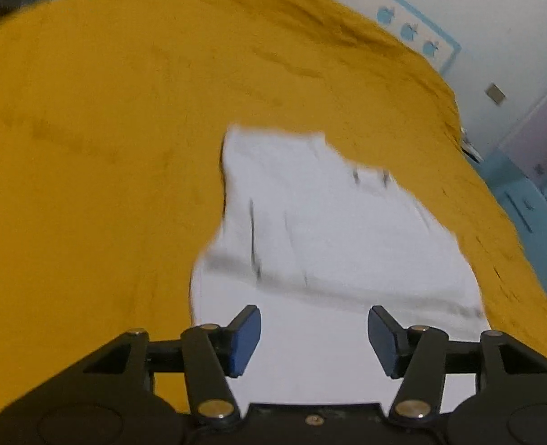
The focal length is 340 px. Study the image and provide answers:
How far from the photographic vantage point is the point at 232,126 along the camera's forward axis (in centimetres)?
53.5

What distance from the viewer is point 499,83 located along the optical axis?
1.694 metres

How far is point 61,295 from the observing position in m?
0.238

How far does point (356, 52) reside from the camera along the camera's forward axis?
1.327m

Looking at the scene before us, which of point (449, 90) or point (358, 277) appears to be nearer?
point (358, 277)

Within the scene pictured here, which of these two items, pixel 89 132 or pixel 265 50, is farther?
pixel 265 50

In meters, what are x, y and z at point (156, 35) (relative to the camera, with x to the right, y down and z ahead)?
(-0.265, -0.401, 0.623)

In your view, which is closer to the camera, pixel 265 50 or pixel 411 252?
pixel 411 252

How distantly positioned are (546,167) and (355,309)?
2.150 m

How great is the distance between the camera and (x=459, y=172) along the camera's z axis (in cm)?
104.5

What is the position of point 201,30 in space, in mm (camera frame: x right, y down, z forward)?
(-200, -493, 763)

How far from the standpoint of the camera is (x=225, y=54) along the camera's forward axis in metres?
0.736

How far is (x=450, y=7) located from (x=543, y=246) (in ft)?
4.898

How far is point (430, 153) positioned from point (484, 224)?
30.8 centimetres

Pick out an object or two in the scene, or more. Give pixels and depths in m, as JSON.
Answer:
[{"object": "white T-shirt", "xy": [334, 244], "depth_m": 0.466}, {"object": "mustard-yellow bedspread", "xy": [81, 172], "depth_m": 0.331}]

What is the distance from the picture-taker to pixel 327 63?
111.5 centimetres

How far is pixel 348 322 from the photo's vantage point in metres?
0.379

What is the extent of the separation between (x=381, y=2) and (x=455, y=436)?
191.3 centimetres
